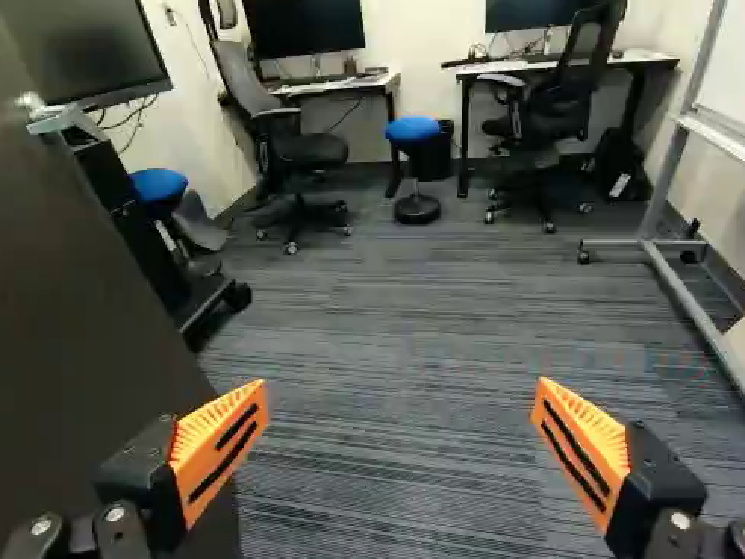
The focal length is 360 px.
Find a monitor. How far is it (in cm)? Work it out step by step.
Pixel: (318, 18)
Edges: (249, 30), (360, 14)
Apparent size = √((360 − 249)² + (30 − 14)²) = 112 px
Actual size ≈ 75.3 cm
Depth = focal length × actual size / apparent size = 360 × 75.3 / 112 = 242.0 cm
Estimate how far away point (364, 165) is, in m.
3.21
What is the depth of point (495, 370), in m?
1.34
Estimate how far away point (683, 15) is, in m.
1.94
